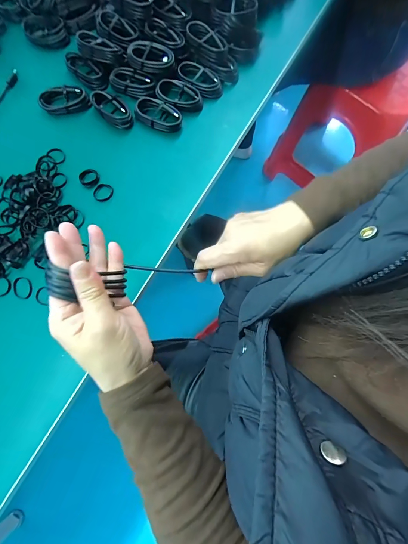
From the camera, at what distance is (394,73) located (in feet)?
2.487

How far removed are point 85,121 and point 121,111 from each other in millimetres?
60

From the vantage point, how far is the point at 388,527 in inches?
3.74

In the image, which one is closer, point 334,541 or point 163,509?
point 334,541

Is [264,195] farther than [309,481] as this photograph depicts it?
Yes

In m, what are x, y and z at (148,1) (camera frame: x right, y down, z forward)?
(-0.081, -0.399, 0.412)

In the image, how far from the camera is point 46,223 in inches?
14.74

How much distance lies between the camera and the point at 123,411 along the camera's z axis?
229 mm

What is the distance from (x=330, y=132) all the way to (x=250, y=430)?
1.341m

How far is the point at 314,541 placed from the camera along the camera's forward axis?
0.084 metres

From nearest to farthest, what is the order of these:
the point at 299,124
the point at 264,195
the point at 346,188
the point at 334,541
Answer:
1. the point at 334,541
2. the point at 346,188
3. the point at 299,124
4. the point at 264,195

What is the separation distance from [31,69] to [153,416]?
53.8 centimetres

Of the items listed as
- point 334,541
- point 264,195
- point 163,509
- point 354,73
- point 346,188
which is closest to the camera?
point 334,541

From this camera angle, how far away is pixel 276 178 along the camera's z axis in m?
1.199

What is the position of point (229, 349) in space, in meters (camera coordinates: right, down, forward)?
(0.038, 0.112, 0.405)

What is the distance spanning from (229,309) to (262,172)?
0.940 meters

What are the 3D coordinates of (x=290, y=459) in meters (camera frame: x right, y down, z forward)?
(0.032, 0.069, 0.103)

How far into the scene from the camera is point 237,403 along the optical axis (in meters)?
0.215

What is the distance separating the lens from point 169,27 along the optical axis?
1.411 ft

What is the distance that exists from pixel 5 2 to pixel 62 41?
119 mm

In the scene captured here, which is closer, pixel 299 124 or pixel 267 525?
pixel 267 525

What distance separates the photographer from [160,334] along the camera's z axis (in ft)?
2.714
